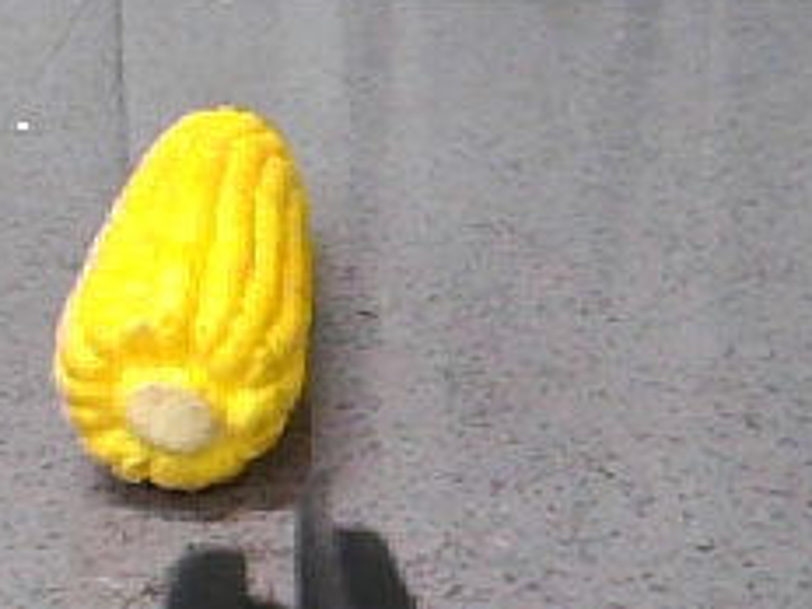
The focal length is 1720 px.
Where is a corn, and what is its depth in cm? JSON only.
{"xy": [183, 327], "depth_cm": 33.7}
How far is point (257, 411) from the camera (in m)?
0.338
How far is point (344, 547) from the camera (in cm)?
11.3
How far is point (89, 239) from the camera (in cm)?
49.6
